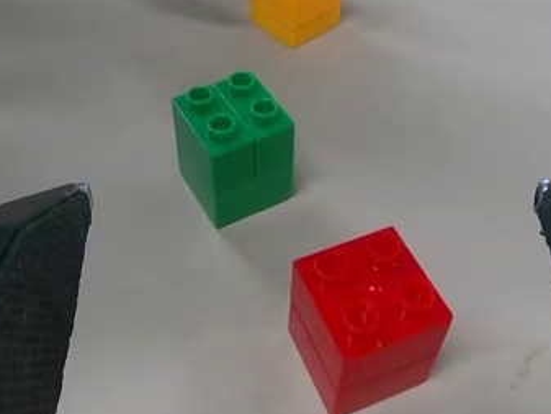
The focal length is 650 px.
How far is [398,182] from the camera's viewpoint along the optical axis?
0.233 meters

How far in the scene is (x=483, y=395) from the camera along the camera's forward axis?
184 mm

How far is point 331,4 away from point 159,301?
0.153m

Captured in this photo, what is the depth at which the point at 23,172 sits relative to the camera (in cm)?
23.1

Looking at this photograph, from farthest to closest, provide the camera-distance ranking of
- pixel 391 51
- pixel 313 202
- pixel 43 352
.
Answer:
pixel 391 51 > pixel 313 202 > pixel 43 352

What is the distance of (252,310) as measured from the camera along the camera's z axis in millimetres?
199

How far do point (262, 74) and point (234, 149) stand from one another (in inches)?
3.27

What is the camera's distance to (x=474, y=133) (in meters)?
0.248

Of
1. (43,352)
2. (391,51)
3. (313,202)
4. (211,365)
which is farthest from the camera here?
(391,51)

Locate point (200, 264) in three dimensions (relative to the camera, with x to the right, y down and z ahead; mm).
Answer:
(-24, 18, 209)

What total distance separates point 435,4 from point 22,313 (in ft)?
0.905

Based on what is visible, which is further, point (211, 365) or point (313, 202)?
point (313, 202)

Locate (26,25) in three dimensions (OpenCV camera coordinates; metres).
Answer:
(-0.113, -0.082, 0.284)

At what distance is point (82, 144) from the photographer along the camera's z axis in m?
0.240

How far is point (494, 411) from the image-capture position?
181 mm

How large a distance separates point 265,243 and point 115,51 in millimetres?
118

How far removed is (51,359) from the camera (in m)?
0.083

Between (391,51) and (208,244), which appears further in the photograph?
(391,51)

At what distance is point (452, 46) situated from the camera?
0.283 m

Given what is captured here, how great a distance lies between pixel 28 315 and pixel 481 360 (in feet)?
0.481

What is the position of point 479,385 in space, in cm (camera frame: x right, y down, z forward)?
(5.6, 4.8, 18.6)

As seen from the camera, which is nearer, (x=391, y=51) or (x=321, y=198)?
(x=321, y=198)
